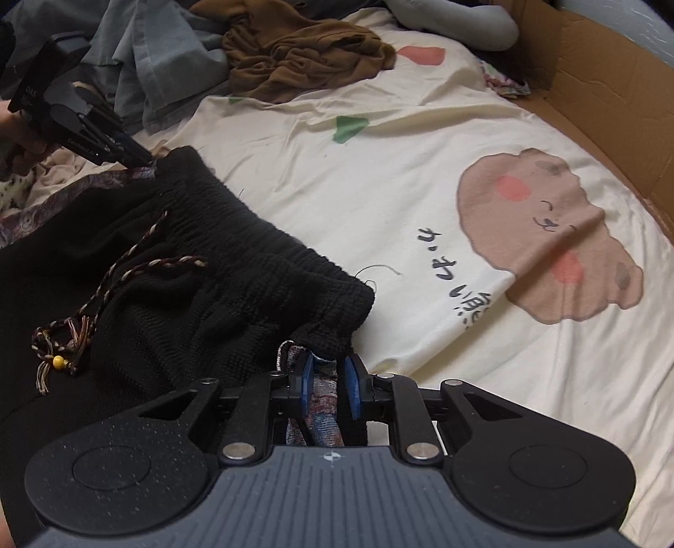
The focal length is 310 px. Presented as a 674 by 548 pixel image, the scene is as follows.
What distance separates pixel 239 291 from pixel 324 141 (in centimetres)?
22.0

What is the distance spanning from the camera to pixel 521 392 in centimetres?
16.2

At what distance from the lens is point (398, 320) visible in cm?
19.3

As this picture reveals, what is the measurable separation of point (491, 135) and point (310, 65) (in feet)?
0.85

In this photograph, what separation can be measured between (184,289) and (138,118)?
0.43m

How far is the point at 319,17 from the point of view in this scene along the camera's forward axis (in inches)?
17.18

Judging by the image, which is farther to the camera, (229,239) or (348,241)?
(348,241)

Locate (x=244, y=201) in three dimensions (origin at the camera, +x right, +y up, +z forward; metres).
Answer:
(-0.081, 0.078, 0.273)

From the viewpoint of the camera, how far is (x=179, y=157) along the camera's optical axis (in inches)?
10.82

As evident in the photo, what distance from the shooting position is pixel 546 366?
16.8 centimetres

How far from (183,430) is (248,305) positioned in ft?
0.35

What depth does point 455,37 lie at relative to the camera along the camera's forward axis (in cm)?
38.0

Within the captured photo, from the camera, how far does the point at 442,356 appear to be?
0.591 ft

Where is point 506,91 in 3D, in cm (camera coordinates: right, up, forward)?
(30.5, 34.7, 41.6)

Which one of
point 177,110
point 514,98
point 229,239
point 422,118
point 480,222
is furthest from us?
point 514,98

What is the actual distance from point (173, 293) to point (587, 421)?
0.902 feet

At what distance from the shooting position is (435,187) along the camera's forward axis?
26.2 cm

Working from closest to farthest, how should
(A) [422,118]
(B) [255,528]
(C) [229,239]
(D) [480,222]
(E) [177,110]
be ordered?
(B) [255,528] → (C) [229,239] → (D) [480,222] → (A) [422,118] → (E) [177,110]

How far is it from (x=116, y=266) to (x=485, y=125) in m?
0.41

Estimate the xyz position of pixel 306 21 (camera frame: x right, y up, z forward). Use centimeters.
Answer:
(-4.2, 41.3, 35.8)

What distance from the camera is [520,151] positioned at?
28.6cm

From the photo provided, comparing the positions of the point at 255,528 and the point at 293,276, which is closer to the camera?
the point at 255,528

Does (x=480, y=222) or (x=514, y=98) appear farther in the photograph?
(x=514, y=98)
